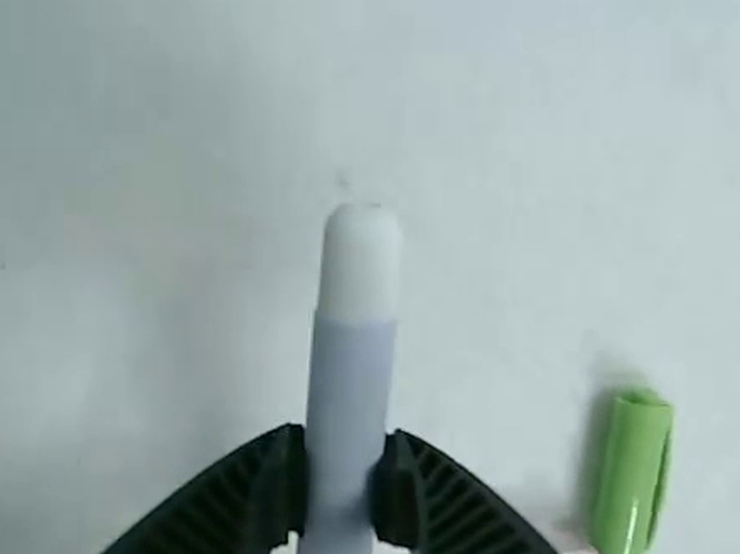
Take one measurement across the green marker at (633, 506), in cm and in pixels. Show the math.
Actual size ≈ 1.5 cm
Opposite edges: (596, 500), (657, 511)
Size in pixels = √((657 − 596)² + (511 − 500)²) = 62 px
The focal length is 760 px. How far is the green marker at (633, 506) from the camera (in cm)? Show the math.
Distance from the camera = focal length × actual size ÷ size in pixels = 760 × 1.5 ÷ 62 = 18.4 cm
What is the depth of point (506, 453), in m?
0.191
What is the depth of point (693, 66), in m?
0.176
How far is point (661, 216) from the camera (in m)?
0.182
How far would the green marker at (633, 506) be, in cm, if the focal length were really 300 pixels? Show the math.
Distance from the camera = focal length × actual size ÷ size in pixels = 300 × 1.5 ÷ 62 = 7.3 cm
